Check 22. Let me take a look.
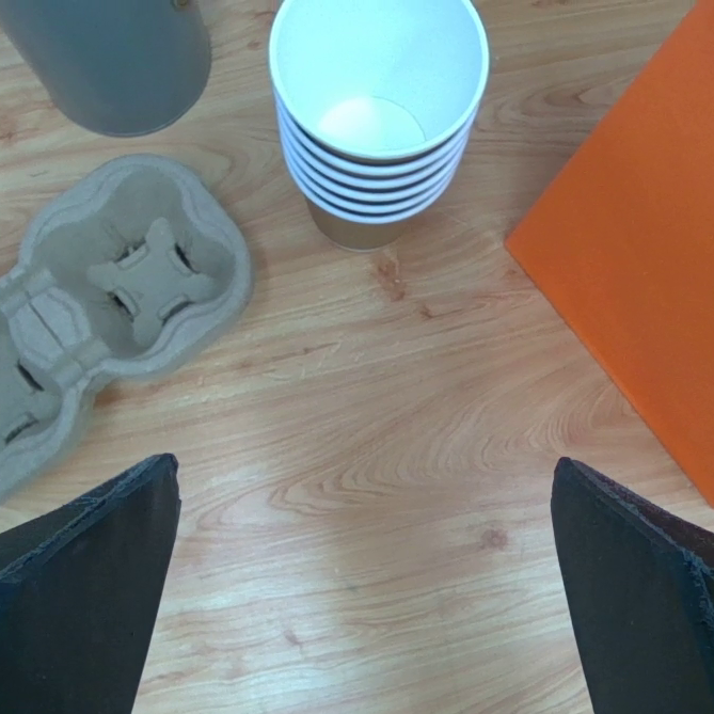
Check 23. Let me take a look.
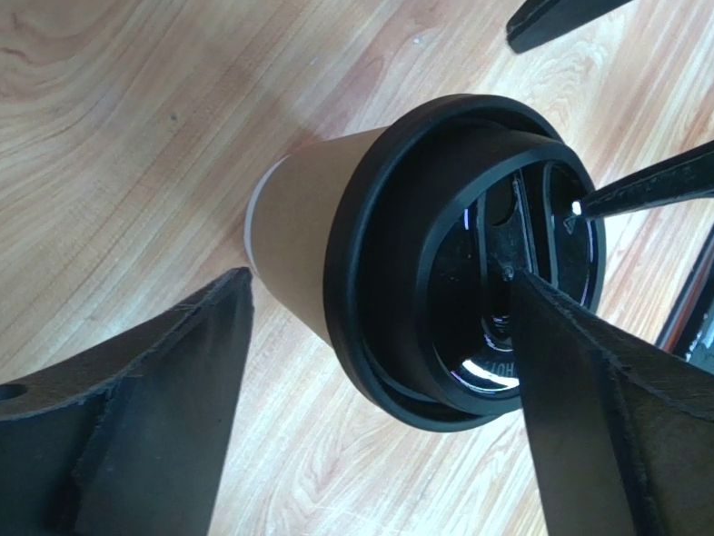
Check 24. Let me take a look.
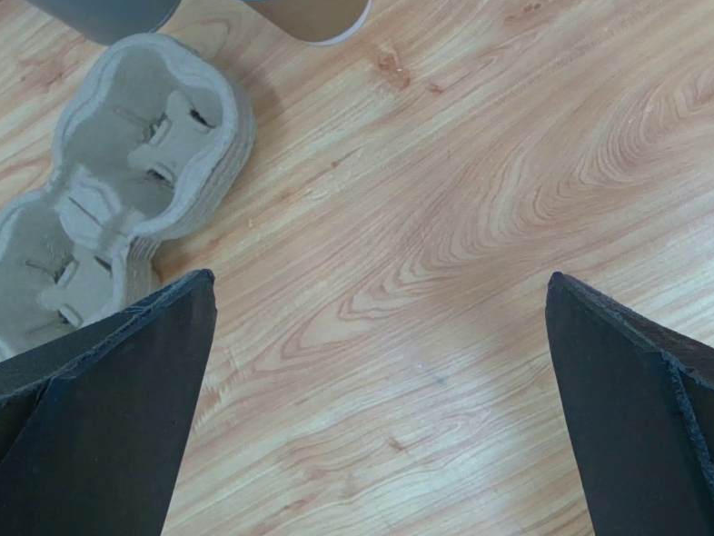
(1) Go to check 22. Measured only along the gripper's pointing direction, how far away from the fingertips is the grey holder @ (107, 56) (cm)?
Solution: Approx. 27.2 centimeters.
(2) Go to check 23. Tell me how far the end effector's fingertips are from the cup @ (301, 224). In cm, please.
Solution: I estimate 2.9 centimeters.
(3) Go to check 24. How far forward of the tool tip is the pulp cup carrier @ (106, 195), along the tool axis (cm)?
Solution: 13.6 centimeters more.
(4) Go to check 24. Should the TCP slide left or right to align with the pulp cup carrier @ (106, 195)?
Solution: It's left for the pulp cup carrier @ (106, 195).
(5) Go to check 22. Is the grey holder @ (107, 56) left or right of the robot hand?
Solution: From what I can see, left.
